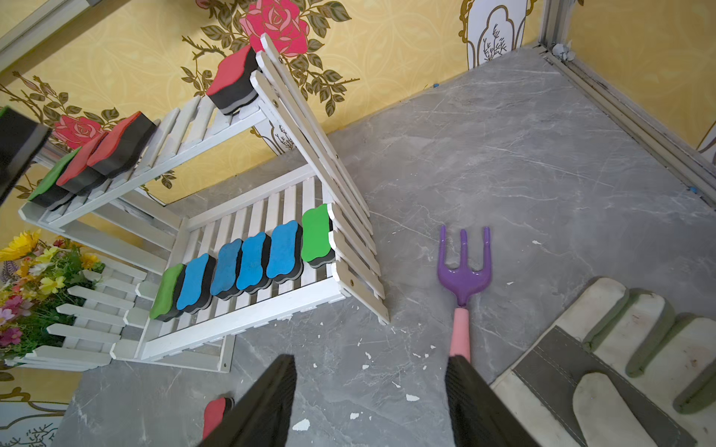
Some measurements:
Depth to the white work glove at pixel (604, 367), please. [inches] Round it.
10
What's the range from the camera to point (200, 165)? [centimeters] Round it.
74
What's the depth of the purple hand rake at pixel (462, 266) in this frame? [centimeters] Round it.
36
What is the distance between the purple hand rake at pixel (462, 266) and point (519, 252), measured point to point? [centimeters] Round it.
8
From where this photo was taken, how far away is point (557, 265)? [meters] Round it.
0.33
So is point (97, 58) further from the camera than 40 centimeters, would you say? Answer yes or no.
yes
